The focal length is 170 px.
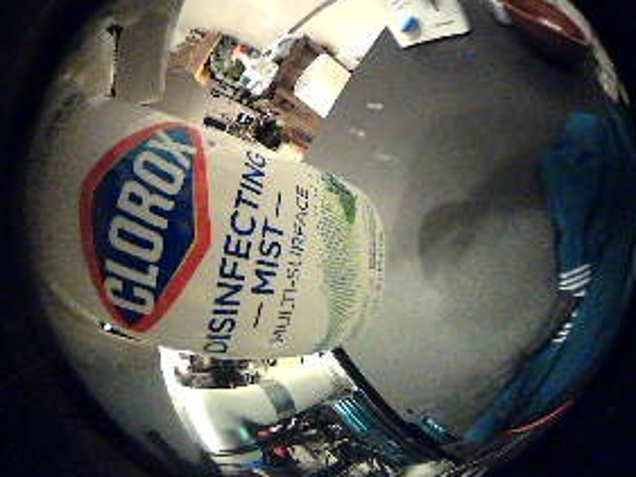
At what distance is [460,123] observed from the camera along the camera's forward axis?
14.3 centimetres

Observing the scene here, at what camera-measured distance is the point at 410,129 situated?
20.1 centimetres

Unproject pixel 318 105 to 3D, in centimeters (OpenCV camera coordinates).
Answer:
(-1.4, -66.7, 69.7)

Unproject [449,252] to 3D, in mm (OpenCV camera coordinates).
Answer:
(149, 23, 165)

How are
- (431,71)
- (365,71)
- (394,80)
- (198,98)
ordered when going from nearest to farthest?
1. (431,71)
2. (394,80)
3. (365,71)
4. (198,98)

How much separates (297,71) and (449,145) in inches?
39.60

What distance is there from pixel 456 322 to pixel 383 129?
0.992 feet

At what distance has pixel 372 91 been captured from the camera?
0.841ft

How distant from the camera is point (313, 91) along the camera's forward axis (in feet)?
1.98

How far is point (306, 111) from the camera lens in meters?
0.90

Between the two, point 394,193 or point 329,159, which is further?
point 329,159

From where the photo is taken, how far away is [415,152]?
19.7cm

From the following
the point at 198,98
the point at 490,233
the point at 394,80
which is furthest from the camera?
the point at 198,98

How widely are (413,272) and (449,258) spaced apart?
4.8 cm

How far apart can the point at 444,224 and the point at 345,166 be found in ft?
0.68

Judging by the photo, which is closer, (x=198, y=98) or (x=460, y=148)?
(x=460, y=148)

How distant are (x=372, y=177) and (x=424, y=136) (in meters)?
0.10

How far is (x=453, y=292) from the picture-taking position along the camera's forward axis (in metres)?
0.16

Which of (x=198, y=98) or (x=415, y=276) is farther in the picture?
(x=198, y=98)

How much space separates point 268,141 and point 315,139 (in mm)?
2435

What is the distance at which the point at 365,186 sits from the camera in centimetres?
26.2

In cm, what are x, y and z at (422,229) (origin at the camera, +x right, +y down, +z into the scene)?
(13.0, -0.7, 19.2)

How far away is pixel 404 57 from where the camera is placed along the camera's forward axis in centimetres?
19.3
